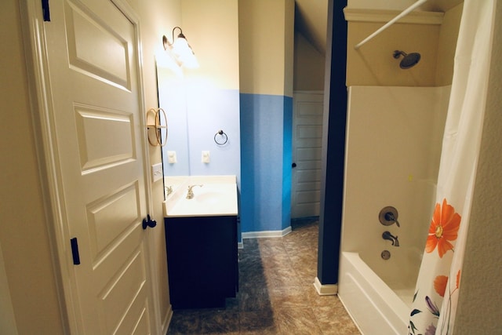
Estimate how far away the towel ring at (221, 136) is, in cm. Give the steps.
Opposite edges: (220, 129), (220, 145)
Actual span ≈ 18.9 cm
Apparent span = 145 - 129 = 16 px
Focal length ≈ 220 px
Depth = focal length · actual span / apparent span = 220 · 18.9 / 16 = 259.9 cm
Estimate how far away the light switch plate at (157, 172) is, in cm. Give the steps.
Opposite edges: (156, 163), (158, 180)
Actual span ≈ 12.0 cm
Apparent span = √((158 - 156)² + (180 - 163)²) = 17 px
Depth = focal length · actual span / apparent span = 220 · 12.0 / 17 = 155.3 cm
